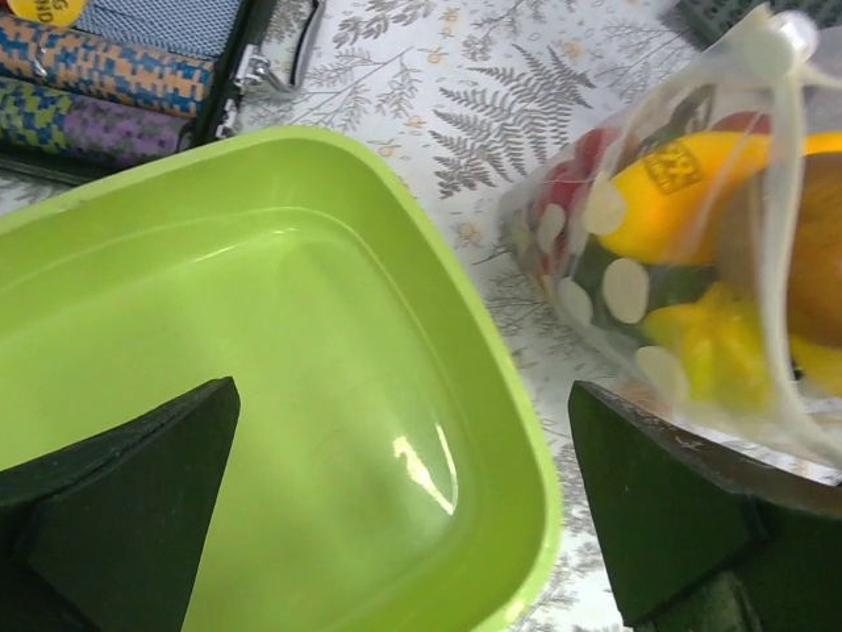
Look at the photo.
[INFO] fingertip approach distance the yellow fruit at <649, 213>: 107 millimetres
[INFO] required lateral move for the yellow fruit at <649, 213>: right
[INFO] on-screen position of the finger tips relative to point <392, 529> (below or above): above
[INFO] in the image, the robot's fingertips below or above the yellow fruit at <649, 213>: below
